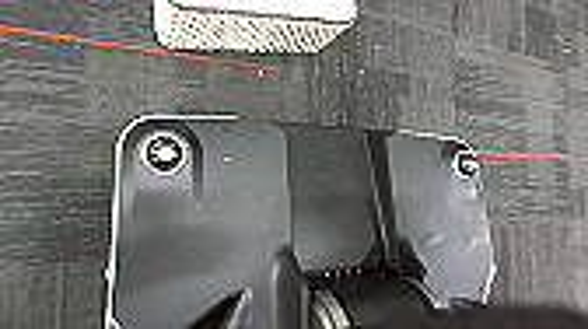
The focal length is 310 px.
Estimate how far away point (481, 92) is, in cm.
106.6
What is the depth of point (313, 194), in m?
0.52
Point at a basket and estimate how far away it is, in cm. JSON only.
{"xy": [253, 26], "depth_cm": 61.9}
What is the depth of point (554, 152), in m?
1.22
